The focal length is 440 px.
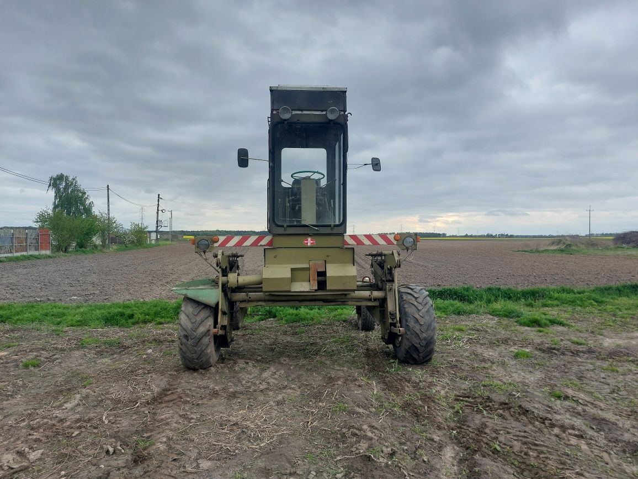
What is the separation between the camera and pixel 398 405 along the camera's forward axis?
435 centimetres

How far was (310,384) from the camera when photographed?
5023 millimetres

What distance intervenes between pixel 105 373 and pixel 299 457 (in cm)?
338

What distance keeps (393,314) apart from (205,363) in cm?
246

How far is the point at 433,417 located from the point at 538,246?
56.7m

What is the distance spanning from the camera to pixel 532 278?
56.5 ft

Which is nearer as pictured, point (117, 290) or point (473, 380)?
point (473, 380)

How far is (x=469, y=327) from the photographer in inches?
333

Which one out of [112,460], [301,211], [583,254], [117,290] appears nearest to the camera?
[112,460]

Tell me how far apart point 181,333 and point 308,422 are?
7.21ft

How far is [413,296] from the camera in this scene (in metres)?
5.75

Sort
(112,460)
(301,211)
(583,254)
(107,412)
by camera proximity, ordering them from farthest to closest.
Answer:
1. (583,254)
2. (301,211)
3. (107,412)
4. (112,460)

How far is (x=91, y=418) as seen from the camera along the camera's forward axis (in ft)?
13.2

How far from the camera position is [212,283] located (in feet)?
20.5

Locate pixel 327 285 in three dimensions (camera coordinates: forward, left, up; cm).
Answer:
(564, -11, -59)

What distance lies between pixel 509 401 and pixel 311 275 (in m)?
2.69

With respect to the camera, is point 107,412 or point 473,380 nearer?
point 107,412

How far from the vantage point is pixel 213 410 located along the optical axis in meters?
4.21

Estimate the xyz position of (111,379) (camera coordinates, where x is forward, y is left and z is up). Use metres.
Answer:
(5.23, 2.47, -1.66)

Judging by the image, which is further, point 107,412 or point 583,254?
point 583,254

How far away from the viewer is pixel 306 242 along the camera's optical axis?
19.9 ft

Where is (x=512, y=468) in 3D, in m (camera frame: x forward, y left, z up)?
(3.13, -1.37, -1.62)

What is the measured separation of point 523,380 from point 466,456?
2283mm
